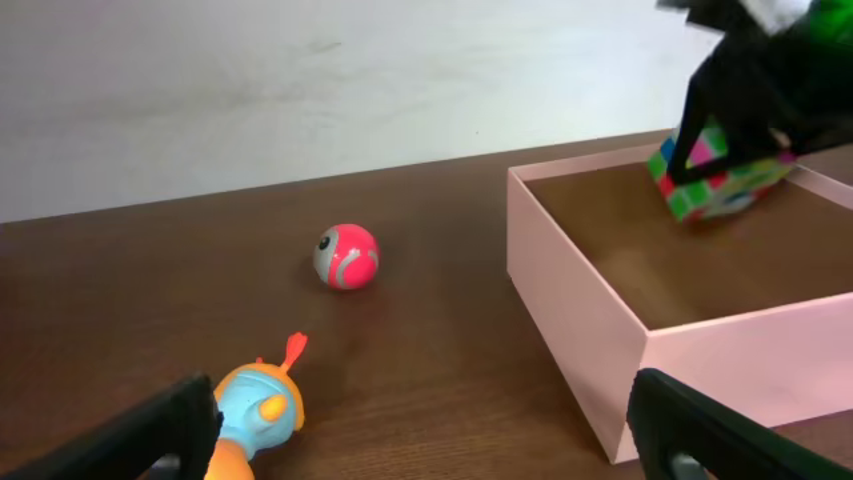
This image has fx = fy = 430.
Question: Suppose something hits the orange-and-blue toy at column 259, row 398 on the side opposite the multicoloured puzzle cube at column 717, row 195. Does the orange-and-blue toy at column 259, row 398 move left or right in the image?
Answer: right

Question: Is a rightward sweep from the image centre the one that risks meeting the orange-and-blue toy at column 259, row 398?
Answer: no

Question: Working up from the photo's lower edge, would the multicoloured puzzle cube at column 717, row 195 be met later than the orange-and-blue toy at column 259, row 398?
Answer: yes

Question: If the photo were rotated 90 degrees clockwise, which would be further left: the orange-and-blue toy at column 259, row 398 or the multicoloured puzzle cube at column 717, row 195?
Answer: the orange-and-blue toy

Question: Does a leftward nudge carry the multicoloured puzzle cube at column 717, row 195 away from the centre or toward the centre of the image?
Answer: toward the centre

